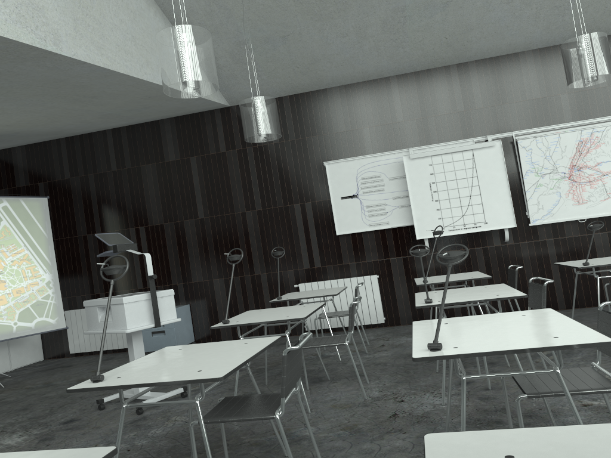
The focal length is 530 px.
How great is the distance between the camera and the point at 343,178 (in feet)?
23.0

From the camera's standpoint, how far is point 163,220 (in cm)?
753

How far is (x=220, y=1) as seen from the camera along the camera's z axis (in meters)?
5.58

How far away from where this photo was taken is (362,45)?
20.9 ft

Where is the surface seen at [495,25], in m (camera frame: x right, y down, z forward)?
(2.23, -2.38, 6.21)

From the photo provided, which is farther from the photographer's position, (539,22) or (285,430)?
(539,22)

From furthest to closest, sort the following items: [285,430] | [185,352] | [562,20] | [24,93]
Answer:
[562,20] → [24,93] → [285,430] → [185,352]

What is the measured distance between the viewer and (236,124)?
7.38 m

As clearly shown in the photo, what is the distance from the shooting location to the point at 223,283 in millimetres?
7335

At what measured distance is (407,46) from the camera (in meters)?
6.46

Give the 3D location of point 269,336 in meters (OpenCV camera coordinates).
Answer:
(-0.26, 0.77, 3.83)

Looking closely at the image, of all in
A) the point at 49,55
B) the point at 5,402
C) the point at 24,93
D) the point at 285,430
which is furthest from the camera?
the point at 5,402

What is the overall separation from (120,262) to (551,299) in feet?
19.1

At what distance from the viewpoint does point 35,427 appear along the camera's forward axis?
4.17 meters

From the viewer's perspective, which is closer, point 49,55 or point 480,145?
point 49,55

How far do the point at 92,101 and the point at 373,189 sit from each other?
3.51 m

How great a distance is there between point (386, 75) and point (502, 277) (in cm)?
299

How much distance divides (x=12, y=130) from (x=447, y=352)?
6443mm

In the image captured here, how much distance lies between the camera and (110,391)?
16.9 feet

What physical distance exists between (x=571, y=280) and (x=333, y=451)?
4729 millimetres

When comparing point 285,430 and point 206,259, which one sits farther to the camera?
point 206,259

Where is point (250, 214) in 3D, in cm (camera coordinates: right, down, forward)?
(-75, -19, 727)

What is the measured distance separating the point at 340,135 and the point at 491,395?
14.2ft
